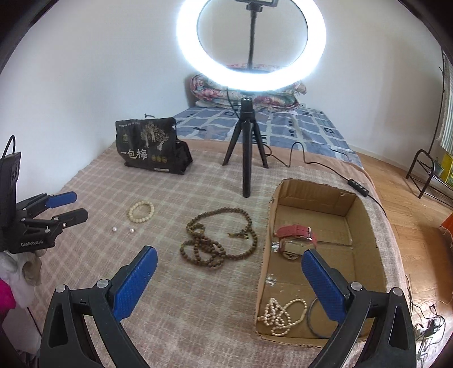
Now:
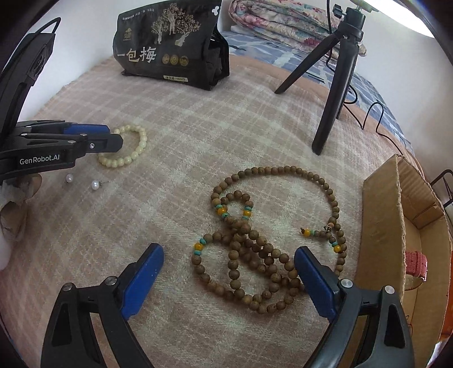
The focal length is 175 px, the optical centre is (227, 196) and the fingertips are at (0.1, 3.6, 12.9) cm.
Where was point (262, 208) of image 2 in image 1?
[210, 229]
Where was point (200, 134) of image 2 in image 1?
[180, 202]
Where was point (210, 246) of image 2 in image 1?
[187, 245]
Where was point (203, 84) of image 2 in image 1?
[178, 171]
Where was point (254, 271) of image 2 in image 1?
[206, 252]
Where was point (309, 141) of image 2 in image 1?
[241, 190]
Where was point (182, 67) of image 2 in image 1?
[164, 163]
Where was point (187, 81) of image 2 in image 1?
[168, 171]
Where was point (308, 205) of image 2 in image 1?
[233, 223]
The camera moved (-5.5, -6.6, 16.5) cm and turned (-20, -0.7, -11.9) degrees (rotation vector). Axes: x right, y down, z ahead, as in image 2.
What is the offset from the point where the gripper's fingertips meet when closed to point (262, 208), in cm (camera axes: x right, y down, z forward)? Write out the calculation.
Same point in image 1: (210, 229)
Lens distortion: small
Corrected for the turn = (210, 229) rotated by (20, 0.7, 11.9) degrees = (212, 164)
Shift in x = 212 − 262 = -50 px
Pixels from centre = 212 − 227 = -15 px
Depth = (focal length × move right − pixels from centre × move ahead) ÷ shift = (175 × (-5.5) − (-15) × 16.5) ÷ (-50) = (-962.5 − (-247.5)) ÷ (-50) = -715 ÷ (-50) = 14.3 cm
Right of the camera = (x − centre x) × depth ÷ focal length = (262 − 227) × 14.3 ÷ 175 = 2.9 cm
Down from the camera = (y − centre y) × depth ÷ focal length = (208 − 196) × 14.3 ÷ 175 = 1.0 cm
From the fingertips = (right, down, depth) − fingertips = (2.9, 1.0, 14.3) − (0.1, 3.6, 12.9) = (2.8, -2.6, 1.4) cm
If I closed now, would that point be between the fingertips? no
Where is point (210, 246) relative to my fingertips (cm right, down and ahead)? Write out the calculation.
Same point in image 1: (187, 245)
Lens distortion: small
Corrected for the turn = (187, 245) rotated by (20, 0.7, 11.9) degrees = (188, 174)
Shift in y = 174 − 246 = -72 px
Pixels from centre = 174 − 196 = -22 px
Depth = (focal length × move down − pixels from centre × move ahead) ÷ shift = (175 × (-6.6) − (-22) × 16.5) ÷ (-72) = (-1155 − (-363)) ÷ (-72) = -792 ÷ (-72) = 11.0 cm
Right of the camera = (x − centre x) × depth ÷ focal length = (210 − 227) × 11.0 ÷ 175 = -1.1 cm
Down from the camera = (y − centre y) × depth ÷ focal length = (246 − 196) × 11.0 ÷ 175 = 3.1 cm
From the fingertips = (right, down, depth) − fingertips = (-1.1, 3.1, 11.0) − (0.1, 3.6, 12.9) = (-1.2, -0.5, -1.9) cm
If I closed now, would that point be between the fingertips? yes
